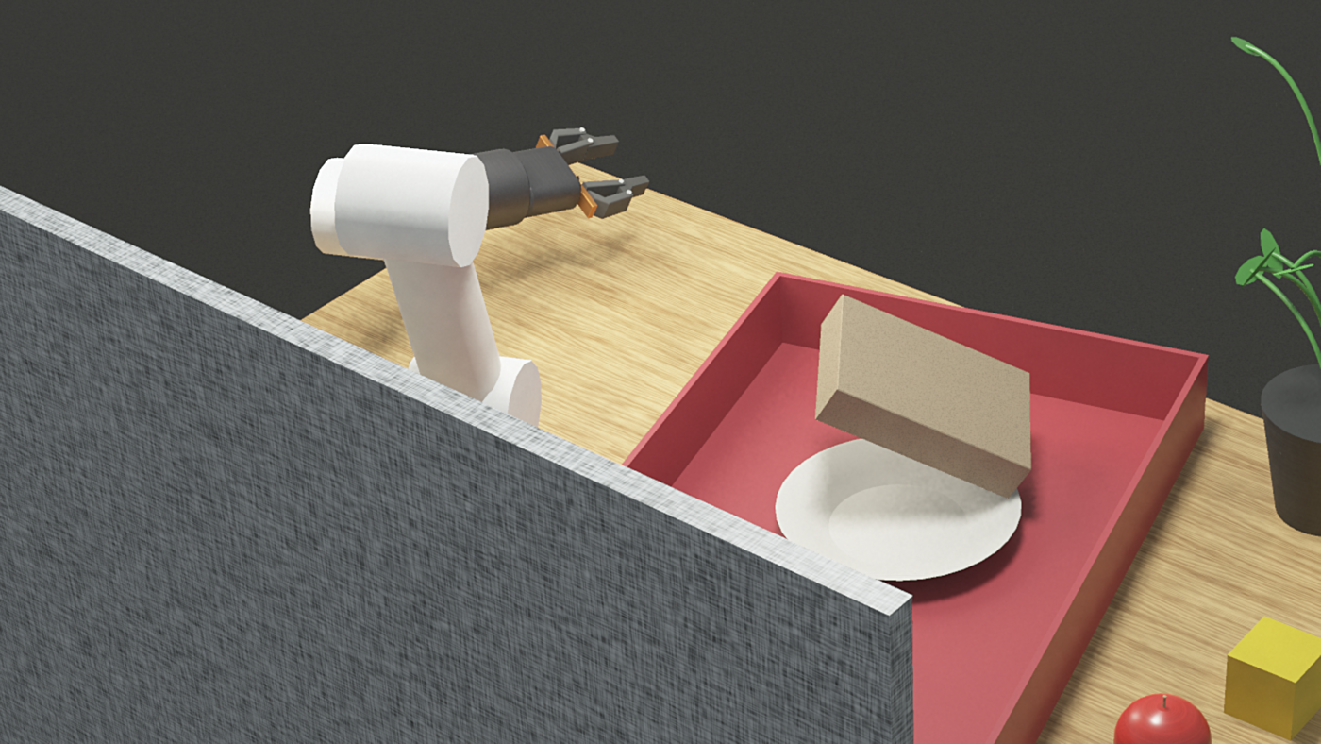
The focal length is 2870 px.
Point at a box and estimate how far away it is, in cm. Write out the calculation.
Location: (924, 397)
Endpoints: (819, 353), (1029, 441)
Size in pixels = √((1029 − 819)² + (441 − 353)²) = 228 px
Real size ≈ 18.8 cm
Depth = focal length × real size ÷ size in pixels = 2870 × 18.8 ÷ 228 = 236.6 cm
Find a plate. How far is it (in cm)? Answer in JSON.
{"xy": [891, 514], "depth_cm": 239.2}
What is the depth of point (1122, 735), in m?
2.08
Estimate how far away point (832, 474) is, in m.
2.43
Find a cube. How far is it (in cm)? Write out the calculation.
Location: (1274, 678)
Endpoints: (1256, 726), (1295, 627)
Size in pixels = √((1295 − 1256)² + (726 − 627)²) = 106 px
Real size ≈ 7.9 cm
Depth = focal length × real size ÷ size in pixels = 2870 × 7.9 ÷ 106 = 213.9 cm
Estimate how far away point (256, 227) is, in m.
4.28
